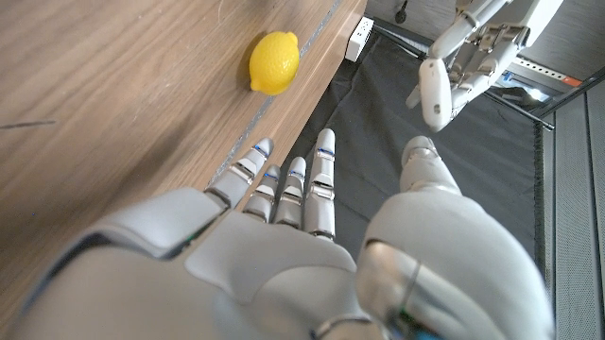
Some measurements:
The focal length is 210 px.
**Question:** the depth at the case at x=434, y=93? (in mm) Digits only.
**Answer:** 173

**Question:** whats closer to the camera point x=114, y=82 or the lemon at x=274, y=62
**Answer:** point x=114, y=82

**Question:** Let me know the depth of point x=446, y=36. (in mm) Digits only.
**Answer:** 179

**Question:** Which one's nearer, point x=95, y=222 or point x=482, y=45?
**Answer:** point x=95, y=222

